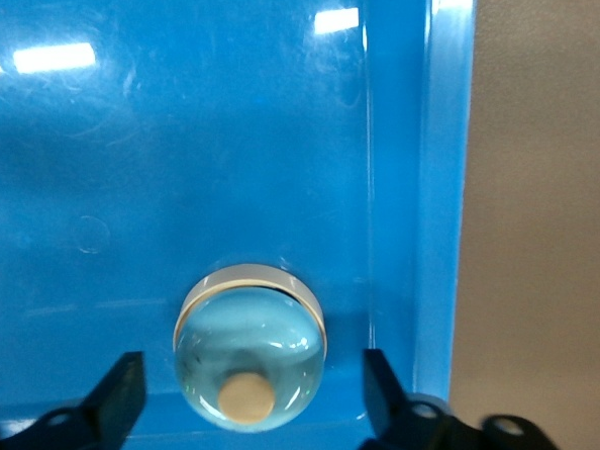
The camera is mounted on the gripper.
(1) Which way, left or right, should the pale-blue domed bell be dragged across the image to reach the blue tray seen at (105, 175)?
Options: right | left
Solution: left
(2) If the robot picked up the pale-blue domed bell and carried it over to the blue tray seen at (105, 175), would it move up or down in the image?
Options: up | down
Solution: up
